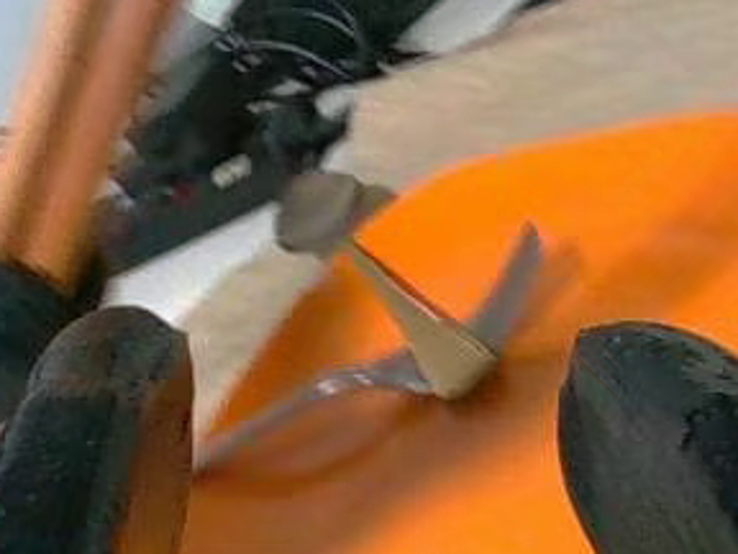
Query: distance from the small metal utensil at pixel [444, 350] to the surface at [211, 319]?
(A) 18.2 cm
(B) 12.5 cm
(C) 26.5 cm
Result: A
Query: distance from the surface at [321, 501] to the surface at [508, 278]?
(A) 8.1 cm
(B) 4.9 cm
(C) 13.5 cm
(D) 22.5 cm
Result: A
Query: distance from the surface at [452, 16] to the surface at [641, 545]?
(A) 21.1 cm
(B) 13.0 cm
(C) 34.2 cm
(D) 55.6 cm
Result: D
